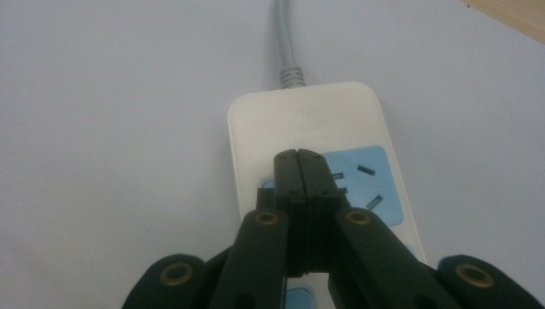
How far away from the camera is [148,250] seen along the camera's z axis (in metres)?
0.13

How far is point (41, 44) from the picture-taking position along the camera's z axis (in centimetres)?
15.8

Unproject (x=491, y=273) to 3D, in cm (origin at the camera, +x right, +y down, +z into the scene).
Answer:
(4.4, 2.4, 5.6)

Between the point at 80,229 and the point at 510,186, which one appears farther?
the point at 510,186

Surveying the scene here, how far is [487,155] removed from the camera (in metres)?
0.16

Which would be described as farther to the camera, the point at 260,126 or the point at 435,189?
the point at 435,189

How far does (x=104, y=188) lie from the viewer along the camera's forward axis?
13.9 cm

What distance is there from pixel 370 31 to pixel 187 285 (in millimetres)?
180

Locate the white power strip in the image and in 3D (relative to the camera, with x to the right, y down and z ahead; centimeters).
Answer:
(309,119), at (1.7, -1.6, 12.5)

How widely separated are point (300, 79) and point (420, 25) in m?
0.10

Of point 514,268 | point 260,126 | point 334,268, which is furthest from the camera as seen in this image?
point 514,268

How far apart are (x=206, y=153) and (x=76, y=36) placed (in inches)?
4.15

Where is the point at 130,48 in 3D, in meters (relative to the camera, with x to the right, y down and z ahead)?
(-0.082, -0.062, 0.161)

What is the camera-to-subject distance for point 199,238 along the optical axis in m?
0.14

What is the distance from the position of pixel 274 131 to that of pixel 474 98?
0.440 ft

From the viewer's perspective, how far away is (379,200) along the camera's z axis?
116 millimetres

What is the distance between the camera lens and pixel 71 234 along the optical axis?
13.2 centimetres

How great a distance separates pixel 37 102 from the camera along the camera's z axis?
0.15 m
